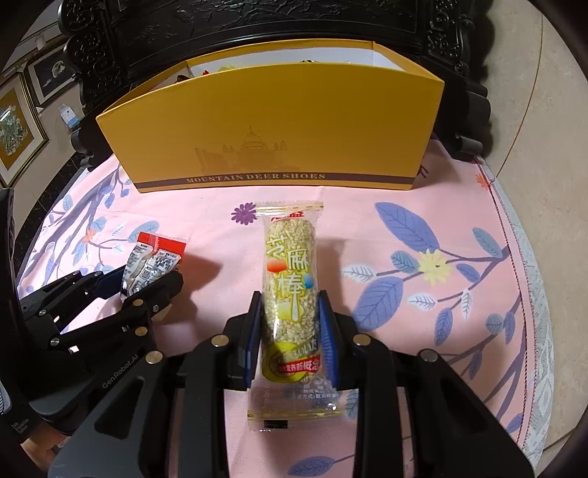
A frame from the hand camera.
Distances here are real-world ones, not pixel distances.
A straight line from the spot at pixel (250,104) to the spot at pixel (325,152) would be 7.4 centimetres long.
Along the camera's viewing axis, the spot at pixel (250,104) is 14.5 centimetres out.
The spot at pixel (332,268) lies at roughly 16.3 centimetres from the camera.
The distance from the spot at pixel (211,211) to the spot at pixel (276,362) is 15.6 centimetres.
Looking at the spot at pixel (211,211) and the spot at pixel (300,53), the camera sits closer to the spot at pixel (211,211).
The spot at pixel (314,130) is at a depth of 16.2 centimetres.
From the camera's viewpoint, the farther of the spot at pixel (325,152) and the spot at pixel (276,362) is the spot at pixel (325,152).
The vector from the spot at pixel (332,268) to the spot at pixel (314,130) has a length of 10.7 centimetres.
